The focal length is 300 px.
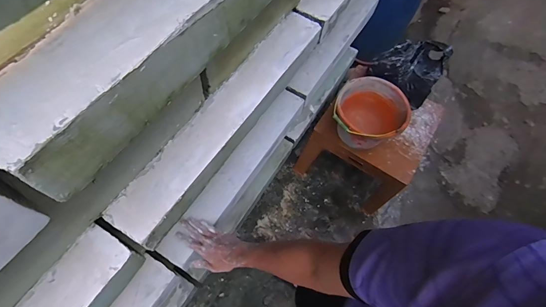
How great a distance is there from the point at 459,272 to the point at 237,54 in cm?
53.3

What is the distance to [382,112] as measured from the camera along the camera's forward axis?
122.4cm

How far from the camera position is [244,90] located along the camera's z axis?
61.3cm

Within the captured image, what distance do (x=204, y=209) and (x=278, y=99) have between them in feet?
1.339

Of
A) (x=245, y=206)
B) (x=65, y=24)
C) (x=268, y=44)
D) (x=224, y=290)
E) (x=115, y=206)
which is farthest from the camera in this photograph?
(x=224, y=290)

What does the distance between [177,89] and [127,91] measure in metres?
0.072

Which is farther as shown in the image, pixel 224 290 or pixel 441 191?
pixel 441 191

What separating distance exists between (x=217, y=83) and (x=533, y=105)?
2166mm

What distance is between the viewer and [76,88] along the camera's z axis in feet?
0.805

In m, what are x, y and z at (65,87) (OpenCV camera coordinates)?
(-0.171, -0.055, 0.246)

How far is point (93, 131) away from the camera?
0.847ft

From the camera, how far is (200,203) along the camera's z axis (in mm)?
776

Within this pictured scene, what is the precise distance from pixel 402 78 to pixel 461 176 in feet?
2.673

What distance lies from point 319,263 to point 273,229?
1.116 m

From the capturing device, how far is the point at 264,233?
5.001 ft

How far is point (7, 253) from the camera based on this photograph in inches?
9.57

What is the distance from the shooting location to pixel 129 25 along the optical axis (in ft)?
0.919

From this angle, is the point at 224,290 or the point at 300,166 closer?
the point at 224,290

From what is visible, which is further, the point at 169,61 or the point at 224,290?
the point at 224,290

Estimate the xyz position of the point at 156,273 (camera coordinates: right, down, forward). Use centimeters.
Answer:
(-26.9, 27.7, 68.8)

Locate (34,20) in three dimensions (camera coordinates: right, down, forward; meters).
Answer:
(-0.206, -0.115, 0.256)

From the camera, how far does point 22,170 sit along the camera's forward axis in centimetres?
21.8

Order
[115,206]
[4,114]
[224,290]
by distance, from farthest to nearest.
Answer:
[224,290] > [115,206] > [4,114]
